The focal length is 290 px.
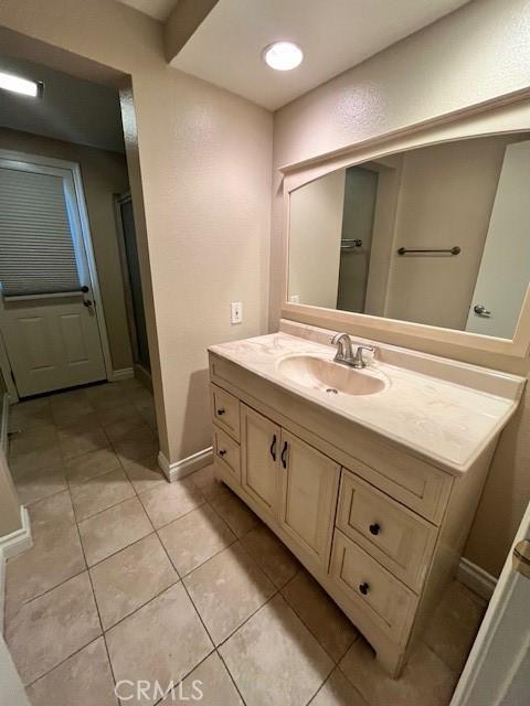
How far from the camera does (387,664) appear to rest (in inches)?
36.7

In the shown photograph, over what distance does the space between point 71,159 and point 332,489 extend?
3.18 m

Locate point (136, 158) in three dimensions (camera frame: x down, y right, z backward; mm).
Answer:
(-859, -567, -1273)

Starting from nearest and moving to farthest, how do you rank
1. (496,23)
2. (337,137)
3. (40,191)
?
1. (496,23)
2. (337,137)
3. (40,191)

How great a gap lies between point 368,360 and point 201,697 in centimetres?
128

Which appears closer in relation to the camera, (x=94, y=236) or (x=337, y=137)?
(x=337, y=137)

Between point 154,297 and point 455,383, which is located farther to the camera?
point 154,297

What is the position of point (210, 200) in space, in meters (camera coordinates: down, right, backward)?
(-0.79, -0.28, -1.50)

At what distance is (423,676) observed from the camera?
95cm

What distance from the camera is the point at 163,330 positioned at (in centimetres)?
151

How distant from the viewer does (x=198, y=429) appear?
1.79 m

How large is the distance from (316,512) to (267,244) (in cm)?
146

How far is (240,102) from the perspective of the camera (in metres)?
1.48

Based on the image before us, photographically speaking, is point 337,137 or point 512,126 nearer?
point 512,126

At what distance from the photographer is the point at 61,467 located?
6.11ft

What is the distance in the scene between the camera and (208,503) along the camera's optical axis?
1594 mm

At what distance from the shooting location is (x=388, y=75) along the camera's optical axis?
3.61 feet

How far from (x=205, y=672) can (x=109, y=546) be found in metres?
0.69

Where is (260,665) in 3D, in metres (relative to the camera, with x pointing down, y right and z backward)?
(1.04, -0.02, -0.96)

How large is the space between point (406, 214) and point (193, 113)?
3.55ft

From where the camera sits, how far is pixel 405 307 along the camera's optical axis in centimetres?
123

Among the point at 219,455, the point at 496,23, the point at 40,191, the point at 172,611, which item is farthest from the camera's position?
the point at 40,191

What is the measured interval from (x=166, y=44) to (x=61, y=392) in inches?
111
